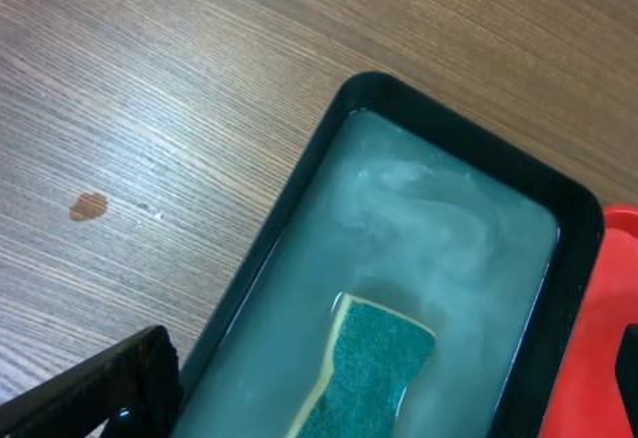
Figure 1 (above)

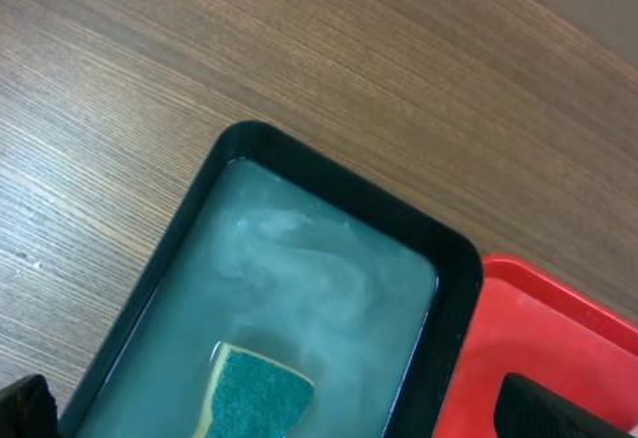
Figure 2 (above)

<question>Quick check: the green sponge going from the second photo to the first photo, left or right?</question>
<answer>Right.</answer>
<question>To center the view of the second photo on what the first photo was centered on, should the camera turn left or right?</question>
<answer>Left.</answer>
